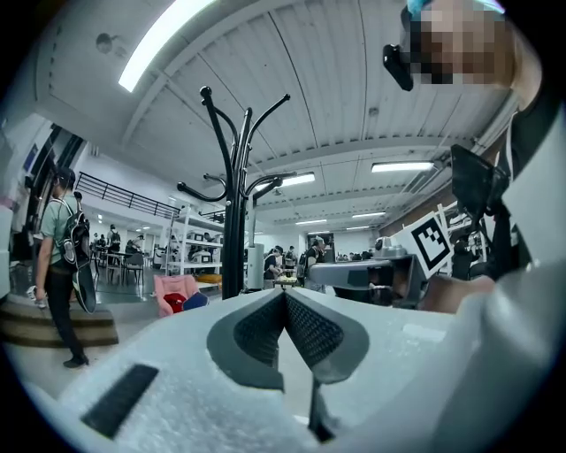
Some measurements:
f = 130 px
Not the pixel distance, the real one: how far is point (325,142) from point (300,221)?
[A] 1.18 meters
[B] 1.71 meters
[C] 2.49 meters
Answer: C
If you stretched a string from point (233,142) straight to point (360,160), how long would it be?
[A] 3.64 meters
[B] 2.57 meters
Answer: B
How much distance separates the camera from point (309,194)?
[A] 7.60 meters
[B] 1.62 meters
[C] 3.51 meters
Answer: C
